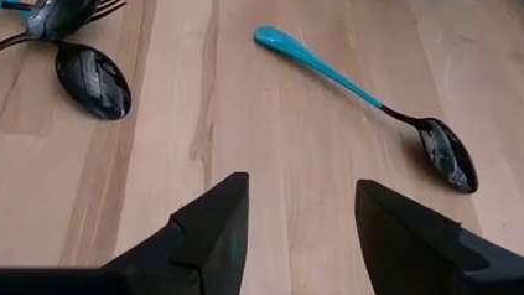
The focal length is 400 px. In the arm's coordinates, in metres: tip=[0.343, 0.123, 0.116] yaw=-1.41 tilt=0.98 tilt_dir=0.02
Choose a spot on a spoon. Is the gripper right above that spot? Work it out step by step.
Spoon: pixel (445, 150)
Going straight down, the gripper lands at: (237, 283)
Offset right in the image ~ 0.142 m
Offset up in the image ~ 0.094 m
Image right, in the arm's axes = (cos(yaw), sin(yaw)) = (cos(-1.41), sin(-1.41)) = (0.160, -0.987)
Image up, in the arm's axes = (-sin(yaw), cos(yaw)) = (0.987, 0.160)
Move = offset right * image right + offset up * image up = 0.142 * (0.160, -0.987) + 0.094 * (0.987, 0.160) = (0.115, -0.125) m
New position = tip + move = (0.343, 0.123) + (0.115, -0.125) = (0.458, -0.002) m
Distance to move = sqrt(0.115**2 + (-0.125)**2) = 0.170 m
Lined up (within 0.02 m)? 0.170 >= 0.02, so no
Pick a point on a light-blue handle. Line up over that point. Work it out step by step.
Light-blue handle: pixel (271, 39)
Going straight down, the gripper lands at: (237, 283)
Offset right in the image ~ 0.016 m
Offset up in the image ~ 0.172 m
Image right, in the arm's axes = (cos(yaw), sin(yaw)) = (cos(-1.41), sin(-1.41)) = (0.160, -0.987)
Image up, in the arm's axes = (-sin(yaw), cos(yaw)) = (0.987, 0.160)
Move = offset right * image right + offset up * image up = 0.016 * (0.160, -0.987) + 0.172 * (0.987, 0.160) = (0.172, 0.012) m
New position = tip + move = (0.343, 0.123) + (0.172, 0.012) = (0.515, 0.135) m
Distance to move = sqrt(0.172**2 + 0.012**2) = 0.172 m
Already lined up (within 0.02 m)? 0.172 >= 0.02, so no
